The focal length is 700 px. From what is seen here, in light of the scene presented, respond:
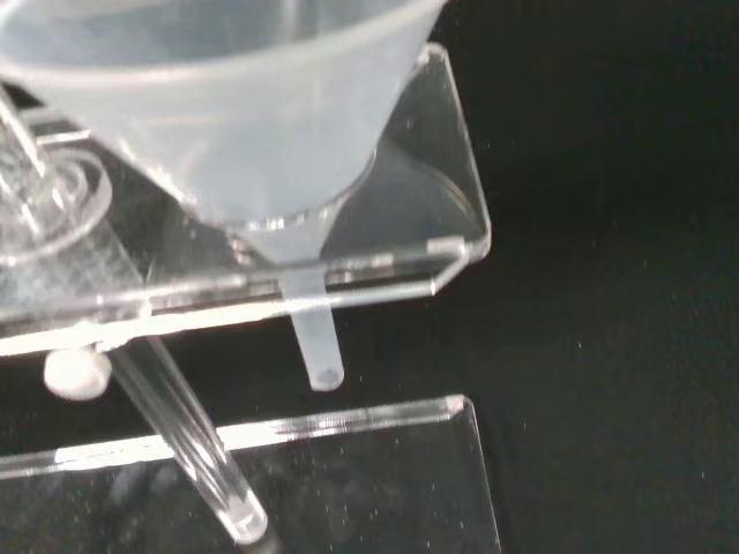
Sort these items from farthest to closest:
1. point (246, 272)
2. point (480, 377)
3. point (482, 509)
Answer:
point (480, 377)
point (482, 509)
point (246, 272)

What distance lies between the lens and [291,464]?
1.038 feet

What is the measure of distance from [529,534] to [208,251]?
7.73 inches

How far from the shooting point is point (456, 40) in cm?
55.4

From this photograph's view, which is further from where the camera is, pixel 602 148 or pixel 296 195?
pixel 602 148

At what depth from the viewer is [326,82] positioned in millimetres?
117

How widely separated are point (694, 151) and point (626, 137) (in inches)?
1.56

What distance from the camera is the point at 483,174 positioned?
1.430 feet

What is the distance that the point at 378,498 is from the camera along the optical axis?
29.8cm

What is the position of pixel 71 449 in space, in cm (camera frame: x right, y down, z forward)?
(-14.6, 8.3, 34.4)

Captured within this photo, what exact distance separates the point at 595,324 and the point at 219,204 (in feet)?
0.818

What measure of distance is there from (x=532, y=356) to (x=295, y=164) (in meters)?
0.233

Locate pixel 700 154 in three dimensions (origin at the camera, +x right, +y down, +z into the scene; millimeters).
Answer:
(191, -72, 416)

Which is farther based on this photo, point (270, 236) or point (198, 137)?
point (270, 236)

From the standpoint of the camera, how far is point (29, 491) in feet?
1.087

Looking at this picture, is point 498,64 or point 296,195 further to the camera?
point 498,64

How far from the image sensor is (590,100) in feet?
1.540

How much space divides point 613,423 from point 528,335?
5.9 cm

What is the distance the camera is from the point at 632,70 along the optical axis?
0.486 meters

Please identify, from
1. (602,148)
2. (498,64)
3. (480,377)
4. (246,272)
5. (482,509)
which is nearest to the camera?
(246,272)

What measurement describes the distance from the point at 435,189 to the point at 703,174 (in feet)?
1.033

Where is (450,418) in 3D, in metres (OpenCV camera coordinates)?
(0.035, 0.064, 0.318)

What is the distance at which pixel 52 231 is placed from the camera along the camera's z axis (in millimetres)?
156
